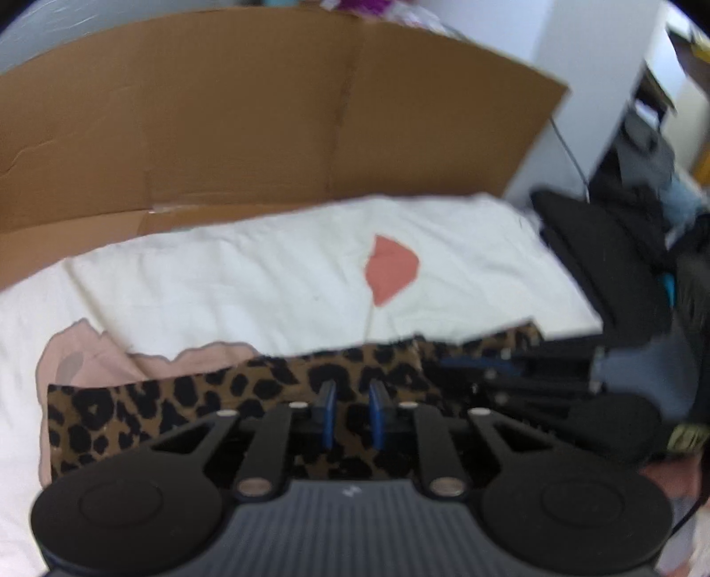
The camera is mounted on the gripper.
How far away does the point at [509, 261] sit from the point where this was shot in cm?
=> 32.6 centimetres
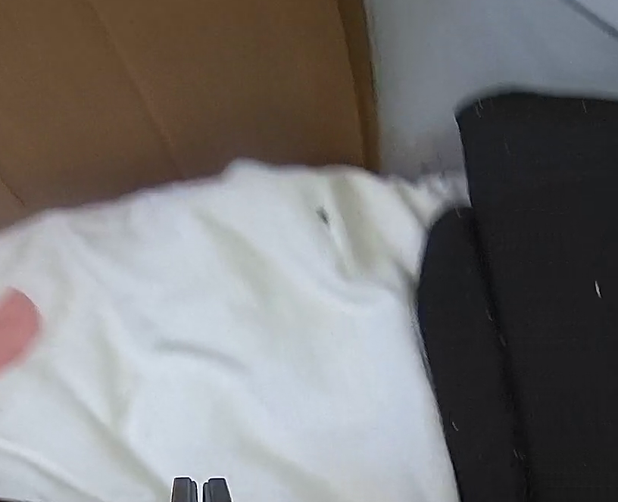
How far away does the point at [420, 14] sit from the point where this was shot in cm?
=> 26.6 centimetres
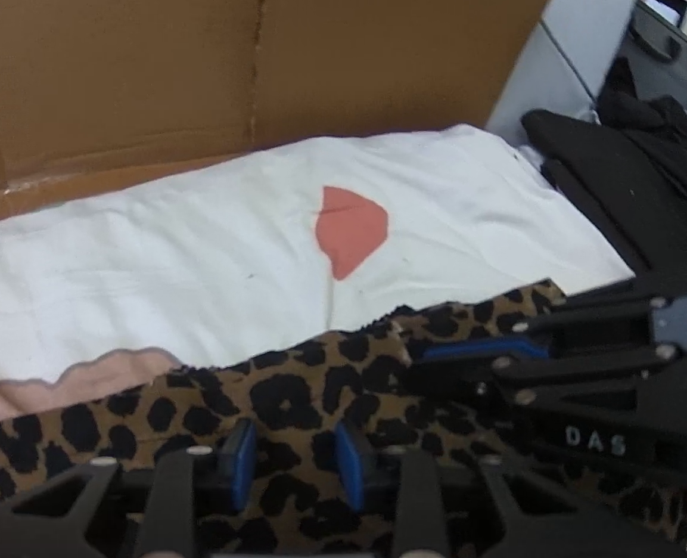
How far away does the point at [61, 166] sit from the point where this was shot in cm?
=> 29.2 centimetres
